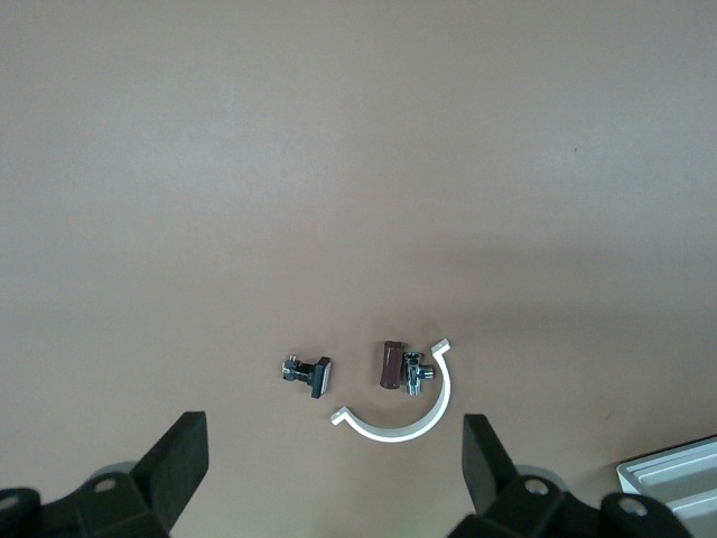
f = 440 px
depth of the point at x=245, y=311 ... 60.6 centimetres.
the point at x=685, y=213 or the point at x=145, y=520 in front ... The point at x=145, y=520.
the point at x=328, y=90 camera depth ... 55.5 centimetres.
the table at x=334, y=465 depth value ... 64.6 centimetres.
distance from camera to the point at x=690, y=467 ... 61.9 centimetres.
